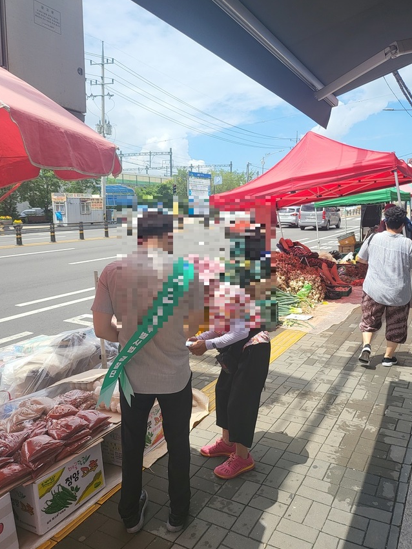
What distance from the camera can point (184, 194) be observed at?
1998 millimetres

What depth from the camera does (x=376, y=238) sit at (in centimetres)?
474

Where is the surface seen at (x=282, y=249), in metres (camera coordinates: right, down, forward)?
(1.74, -0.57, 9.33)

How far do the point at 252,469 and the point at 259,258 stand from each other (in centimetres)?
160

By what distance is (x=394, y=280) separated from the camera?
4557mm

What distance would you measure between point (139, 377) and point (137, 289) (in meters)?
0.50

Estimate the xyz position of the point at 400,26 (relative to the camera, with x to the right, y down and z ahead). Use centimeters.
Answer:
(112, -144, 234)

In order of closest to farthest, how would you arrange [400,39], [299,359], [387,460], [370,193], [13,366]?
[400,39], [387,460], [13,366], [299,359], [370,193]

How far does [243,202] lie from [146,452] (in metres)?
2.02

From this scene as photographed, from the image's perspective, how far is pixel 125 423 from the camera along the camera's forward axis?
7.50ft

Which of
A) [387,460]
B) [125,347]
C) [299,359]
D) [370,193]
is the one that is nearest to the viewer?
[125,347]

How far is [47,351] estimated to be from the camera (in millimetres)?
4063

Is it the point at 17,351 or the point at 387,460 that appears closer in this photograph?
the point at 387,460

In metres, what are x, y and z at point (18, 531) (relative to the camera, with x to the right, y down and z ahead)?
(-1.08, 1.48, 2.43)

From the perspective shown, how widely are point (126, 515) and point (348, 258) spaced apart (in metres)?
10.6

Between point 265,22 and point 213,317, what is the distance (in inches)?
65.9

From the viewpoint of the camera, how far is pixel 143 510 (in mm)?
2539

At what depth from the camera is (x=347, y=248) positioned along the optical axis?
44.9 ft

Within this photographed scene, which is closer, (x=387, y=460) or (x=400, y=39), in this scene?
(x=400, y=39)

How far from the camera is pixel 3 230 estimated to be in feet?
92.5

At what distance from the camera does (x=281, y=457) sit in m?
3.13

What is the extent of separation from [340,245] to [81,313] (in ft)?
30.1

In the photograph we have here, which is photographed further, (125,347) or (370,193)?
(370,193)
